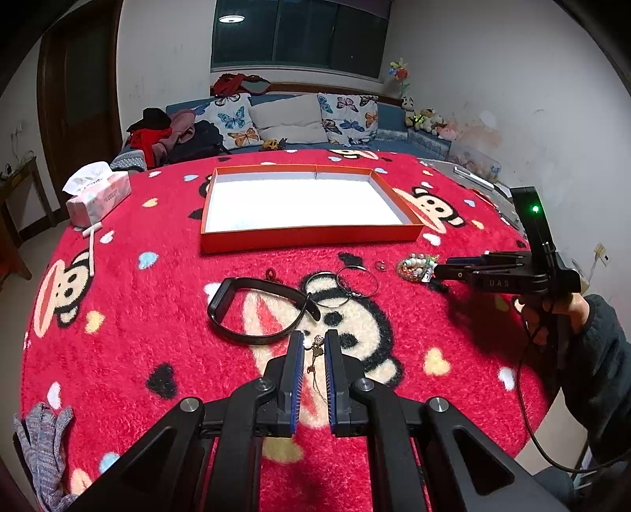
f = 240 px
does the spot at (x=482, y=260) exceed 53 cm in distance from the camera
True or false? false
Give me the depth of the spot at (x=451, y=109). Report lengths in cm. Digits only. 169.2
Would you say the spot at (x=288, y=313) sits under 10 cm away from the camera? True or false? false
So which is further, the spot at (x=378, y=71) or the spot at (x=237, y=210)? spot at (x=378, y=71)
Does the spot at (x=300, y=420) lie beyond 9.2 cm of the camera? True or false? true
